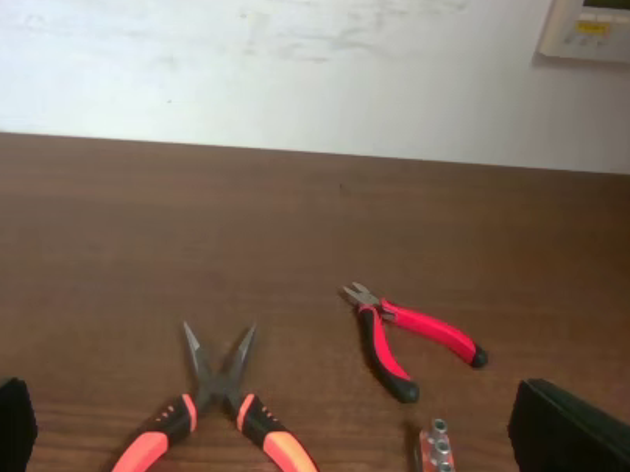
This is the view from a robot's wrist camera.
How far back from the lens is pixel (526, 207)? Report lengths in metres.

about 0.580 metres

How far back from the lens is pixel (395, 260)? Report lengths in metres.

about 0.456 metres

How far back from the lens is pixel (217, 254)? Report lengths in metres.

about 0.425 metres

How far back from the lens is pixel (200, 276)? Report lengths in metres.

about 0.397 metres

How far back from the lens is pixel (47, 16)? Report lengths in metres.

about 0.513 metres

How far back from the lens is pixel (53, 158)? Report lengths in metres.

about 0.535 metres

